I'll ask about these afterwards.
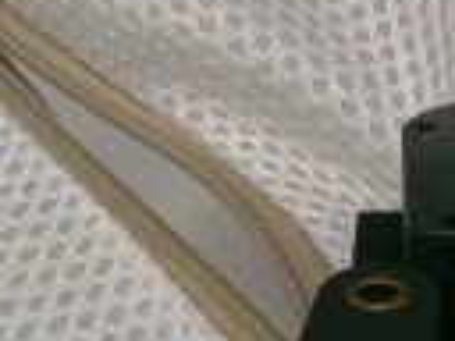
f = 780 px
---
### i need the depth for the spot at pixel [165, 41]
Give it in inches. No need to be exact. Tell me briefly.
Around 5 inches.

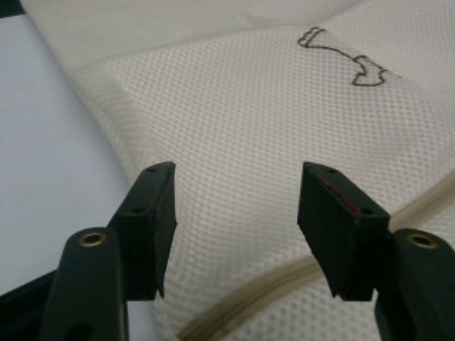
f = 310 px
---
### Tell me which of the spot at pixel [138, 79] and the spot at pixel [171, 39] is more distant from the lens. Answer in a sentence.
The more distant is the spot at pixel [171, 39].

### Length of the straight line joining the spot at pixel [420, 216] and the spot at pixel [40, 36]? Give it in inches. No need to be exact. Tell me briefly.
approx 12 inches

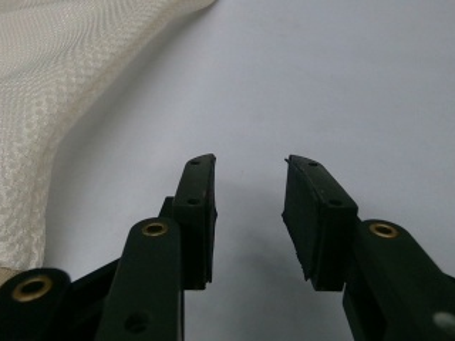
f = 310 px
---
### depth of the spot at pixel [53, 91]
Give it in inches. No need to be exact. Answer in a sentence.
The spot at pixel [53, 91] sits about 5 inches away.

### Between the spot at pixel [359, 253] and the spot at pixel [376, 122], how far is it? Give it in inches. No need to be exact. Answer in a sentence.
I'd say 4 inches.

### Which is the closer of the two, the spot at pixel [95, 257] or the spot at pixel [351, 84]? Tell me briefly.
The spot at pixel [95, 257].

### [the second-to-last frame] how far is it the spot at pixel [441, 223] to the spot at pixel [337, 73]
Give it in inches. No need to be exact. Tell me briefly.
Somewhere around 5 inches.

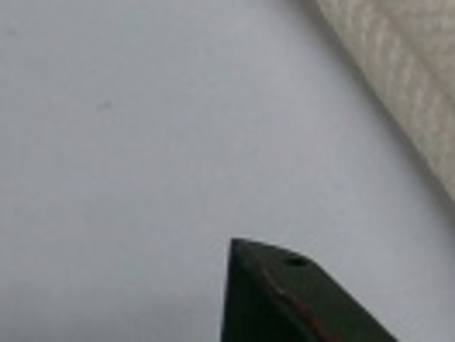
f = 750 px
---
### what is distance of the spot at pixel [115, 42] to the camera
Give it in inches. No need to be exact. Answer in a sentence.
The depth is 7 inches.

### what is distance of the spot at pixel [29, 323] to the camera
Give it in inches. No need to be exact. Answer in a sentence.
The camera is 5 inches from the spot at pixel [29, 323].

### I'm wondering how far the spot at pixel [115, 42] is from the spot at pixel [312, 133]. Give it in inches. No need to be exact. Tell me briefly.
Roughly 2 inches in a straight line.

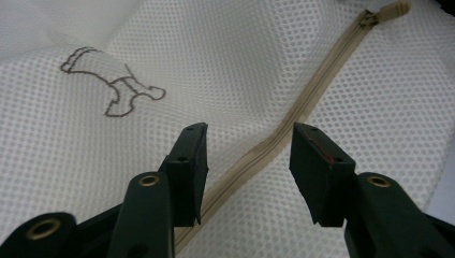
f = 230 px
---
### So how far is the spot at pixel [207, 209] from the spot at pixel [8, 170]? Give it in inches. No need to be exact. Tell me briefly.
Looks like 5 inches.

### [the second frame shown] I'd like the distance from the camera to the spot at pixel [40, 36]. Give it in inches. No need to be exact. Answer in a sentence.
The spot at pixel [40, 36] sits about 10 inches away.

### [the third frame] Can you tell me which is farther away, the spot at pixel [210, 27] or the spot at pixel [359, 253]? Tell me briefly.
The spot at pixel [210, 27], I'd say.

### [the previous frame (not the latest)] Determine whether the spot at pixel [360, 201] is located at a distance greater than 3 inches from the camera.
Yes.

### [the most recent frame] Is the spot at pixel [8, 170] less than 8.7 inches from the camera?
Yes.

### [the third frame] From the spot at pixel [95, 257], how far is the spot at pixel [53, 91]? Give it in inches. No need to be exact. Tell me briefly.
3 inches or so.

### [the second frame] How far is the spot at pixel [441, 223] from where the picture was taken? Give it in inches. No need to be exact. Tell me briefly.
Depth: 7 inches.

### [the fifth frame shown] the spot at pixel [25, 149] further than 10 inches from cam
No.

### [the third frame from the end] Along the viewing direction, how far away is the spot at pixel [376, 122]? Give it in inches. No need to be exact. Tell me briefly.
Looks like 6 inches.

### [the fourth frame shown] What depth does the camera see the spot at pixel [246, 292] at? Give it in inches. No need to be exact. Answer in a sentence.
It's roughly 4 inches from the lens.

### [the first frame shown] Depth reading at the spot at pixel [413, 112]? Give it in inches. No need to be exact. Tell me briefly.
Roughly 4 inches.

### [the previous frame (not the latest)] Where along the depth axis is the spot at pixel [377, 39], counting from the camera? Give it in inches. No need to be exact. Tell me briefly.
Somewhere near 7 inches.

